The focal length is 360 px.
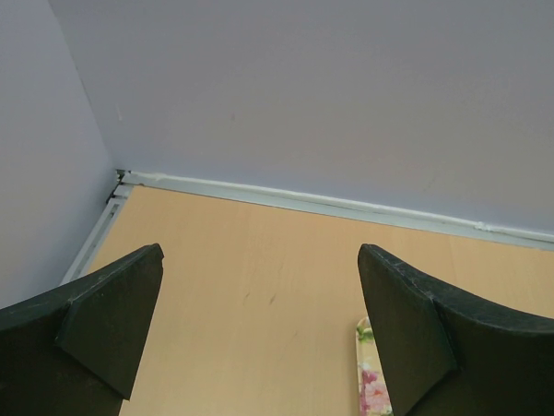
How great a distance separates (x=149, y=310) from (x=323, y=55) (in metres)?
0.37

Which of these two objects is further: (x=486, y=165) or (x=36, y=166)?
(x=486, y=165)

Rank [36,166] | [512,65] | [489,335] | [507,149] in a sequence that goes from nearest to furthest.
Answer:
1. [489,335]
2. [512,65]
3. [36,166]
4. [507,149]

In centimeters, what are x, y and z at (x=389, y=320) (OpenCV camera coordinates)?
(3.6, 3.6, 11.5)

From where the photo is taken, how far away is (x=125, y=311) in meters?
0.11

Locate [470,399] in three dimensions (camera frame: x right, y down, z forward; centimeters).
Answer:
(3.8, 3.7, 6.9)

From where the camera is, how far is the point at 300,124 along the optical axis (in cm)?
49.9

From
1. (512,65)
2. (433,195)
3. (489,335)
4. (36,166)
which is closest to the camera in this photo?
(489,335)

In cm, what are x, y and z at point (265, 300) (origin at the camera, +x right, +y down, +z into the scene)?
(-1.6, 12.0, 47.0)

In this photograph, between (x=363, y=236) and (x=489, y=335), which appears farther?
(x=363, y=236)

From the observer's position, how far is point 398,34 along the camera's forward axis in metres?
0.39

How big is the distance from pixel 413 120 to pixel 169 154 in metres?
0.37

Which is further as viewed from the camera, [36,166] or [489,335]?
[36,166]

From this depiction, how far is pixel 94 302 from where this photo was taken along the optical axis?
0.308ft

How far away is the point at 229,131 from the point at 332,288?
0.27m

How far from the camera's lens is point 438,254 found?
0.54 m

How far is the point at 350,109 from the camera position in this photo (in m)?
0.47

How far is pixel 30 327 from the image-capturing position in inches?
2.76

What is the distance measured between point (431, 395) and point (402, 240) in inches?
19.25

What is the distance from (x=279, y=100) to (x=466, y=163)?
0.901 feet

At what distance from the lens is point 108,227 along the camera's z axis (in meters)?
0.54

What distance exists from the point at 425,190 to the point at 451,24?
248 mm

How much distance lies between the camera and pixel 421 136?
481 mm
